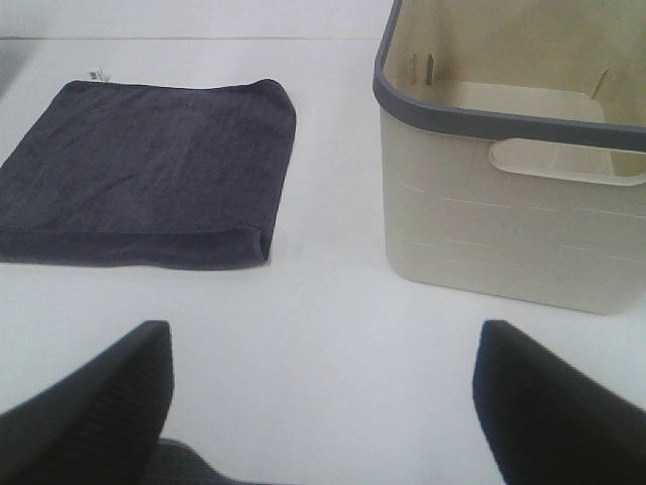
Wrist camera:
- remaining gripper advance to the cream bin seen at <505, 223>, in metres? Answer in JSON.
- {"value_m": 0.231}
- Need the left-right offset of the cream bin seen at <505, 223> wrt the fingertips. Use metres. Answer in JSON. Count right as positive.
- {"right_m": 0.133}
